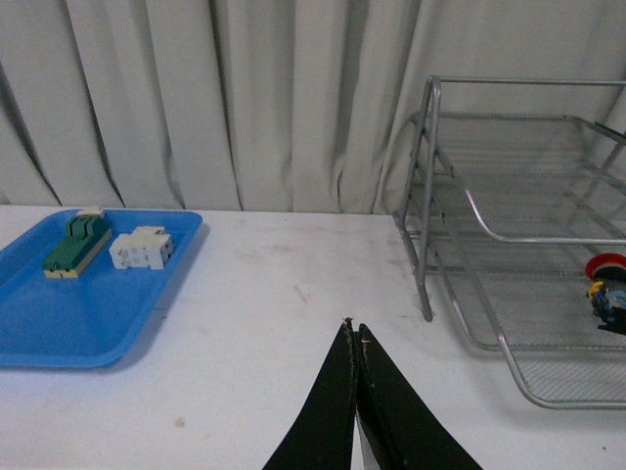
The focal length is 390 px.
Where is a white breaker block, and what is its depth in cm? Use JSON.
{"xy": [142, 248], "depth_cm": 55.9}
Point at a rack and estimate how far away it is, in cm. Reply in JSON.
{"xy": [427, 196], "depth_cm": 49.3}
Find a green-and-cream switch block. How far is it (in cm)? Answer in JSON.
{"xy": [74, 246], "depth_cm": 57.2}
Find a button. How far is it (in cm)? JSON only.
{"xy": [608, 290], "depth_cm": 34.6}
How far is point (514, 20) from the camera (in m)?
0.52
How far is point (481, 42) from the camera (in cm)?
53.8
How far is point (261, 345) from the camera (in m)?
0.46
